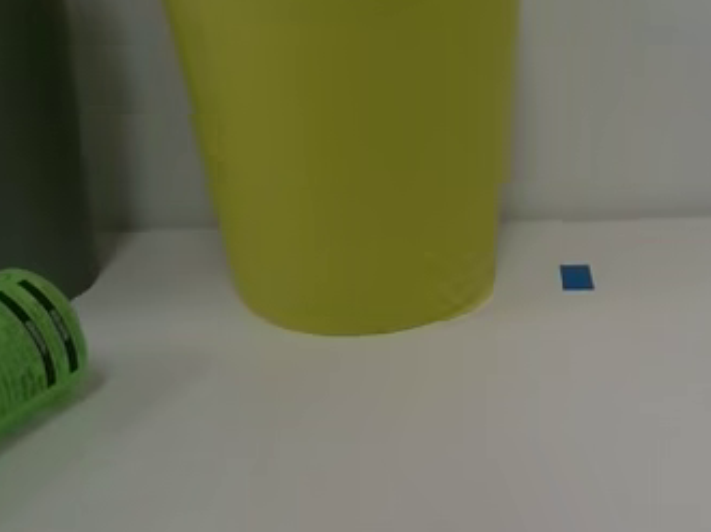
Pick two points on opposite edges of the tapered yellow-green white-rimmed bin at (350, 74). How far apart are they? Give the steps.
Real size ~ 16.7 cm
Edge pixels: (190, 96), (511, 94)
Size in pixels = sqrt((511 - 190)**2 + (96 - 94)**2) = 321 px
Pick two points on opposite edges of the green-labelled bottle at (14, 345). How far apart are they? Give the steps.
Real size ~ 7.1 cm
Edge pixels: (14, 270), (14, 427)
Size in pixels = 427 - 270 = 157 px
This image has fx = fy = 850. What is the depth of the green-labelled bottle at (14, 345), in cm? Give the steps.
Depth = focal length * real size / size in pixels = 850 * 7.1 / 157 = 38.4 cm
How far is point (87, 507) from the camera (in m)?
0.332
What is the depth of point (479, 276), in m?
0.490
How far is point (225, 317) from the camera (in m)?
0.485
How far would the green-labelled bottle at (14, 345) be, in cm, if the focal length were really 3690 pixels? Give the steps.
Depth = focal length * real size / size in pixels = 3690 * 7.1 / 157 = 166.9 cm
